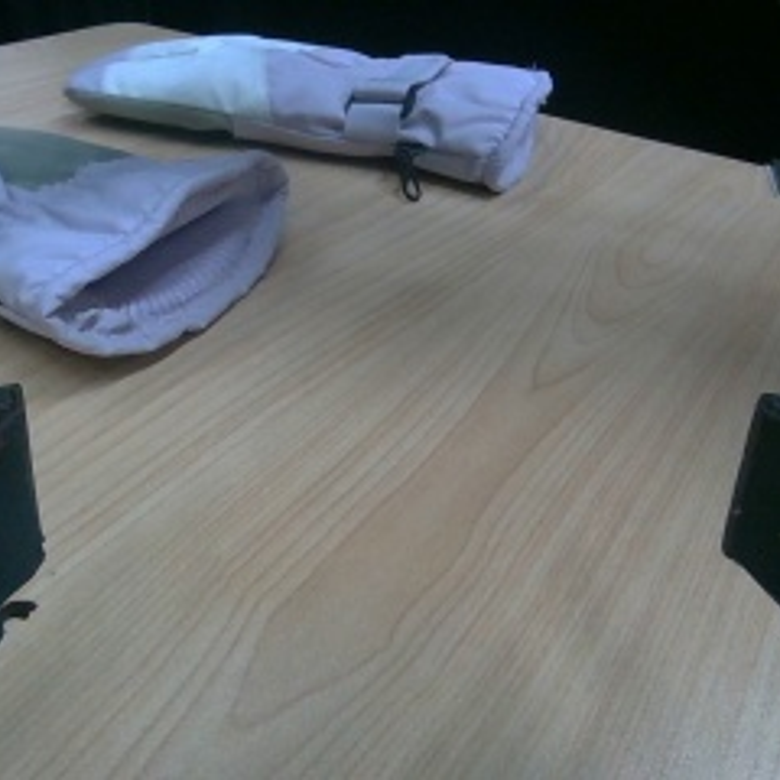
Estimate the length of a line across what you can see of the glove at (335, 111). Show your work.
Real size ≈ 23.2 cm
Edges: (79, 71), (531, 143)
Size in the image = √((531 − 79)² + (143 − 71)²) = 458 px
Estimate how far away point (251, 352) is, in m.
0.219
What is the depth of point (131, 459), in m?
0.181
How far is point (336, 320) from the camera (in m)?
0.234
